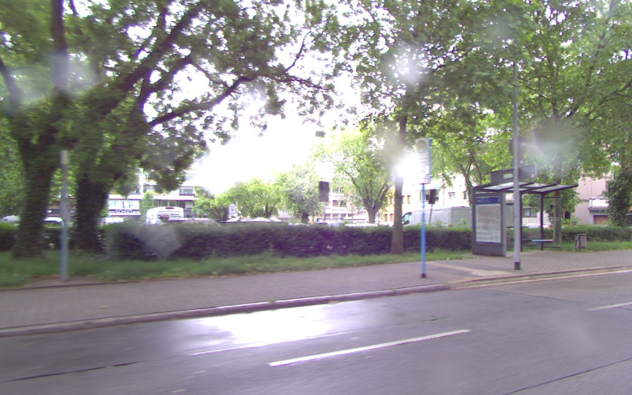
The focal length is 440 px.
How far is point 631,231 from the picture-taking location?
2823cm

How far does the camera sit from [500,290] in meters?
9.43

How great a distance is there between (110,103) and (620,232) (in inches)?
1130

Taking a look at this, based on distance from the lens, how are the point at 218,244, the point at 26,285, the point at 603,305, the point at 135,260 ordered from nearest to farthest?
1. the point at 603,305
2. the point at 26,285
3. the point at 135,260
4. the point at 218,244

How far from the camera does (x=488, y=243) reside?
17.1 m

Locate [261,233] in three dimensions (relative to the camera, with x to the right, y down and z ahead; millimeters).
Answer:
(-1812, 1181, 14856)

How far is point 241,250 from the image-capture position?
1447cm

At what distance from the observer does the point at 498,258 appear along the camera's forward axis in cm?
1467

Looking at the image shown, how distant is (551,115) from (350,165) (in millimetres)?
26552

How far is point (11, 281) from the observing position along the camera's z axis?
9.12 metres

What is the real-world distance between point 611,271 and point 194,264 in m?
12.0

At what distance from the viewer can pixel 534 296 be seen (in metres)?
8.61

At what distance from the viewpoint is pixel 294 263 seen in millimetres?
12401

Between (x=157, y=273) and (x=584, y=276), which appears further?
(x=584, y=276)

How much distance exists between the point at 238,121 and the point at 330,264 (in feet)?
55.9

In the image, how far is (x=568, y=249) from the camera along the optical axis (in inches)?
719

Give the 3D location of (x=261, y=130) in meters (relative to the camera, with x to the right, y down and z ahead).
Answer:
(-3.37, -3.95, 27.31)

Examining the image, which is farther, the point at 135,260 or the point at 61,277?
the point at 135,260

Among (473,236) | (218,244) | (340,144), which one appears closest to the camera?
(218,244)

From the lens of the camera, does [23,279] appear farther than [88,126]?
No

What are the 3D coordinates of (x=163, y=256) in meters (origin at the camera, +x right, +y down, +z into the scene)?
(-4.47, 1.68, 13.05)

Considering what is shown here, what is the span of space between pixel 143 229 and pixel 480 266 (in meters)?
9.83

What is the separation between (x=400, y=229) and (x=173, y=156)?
9875mm
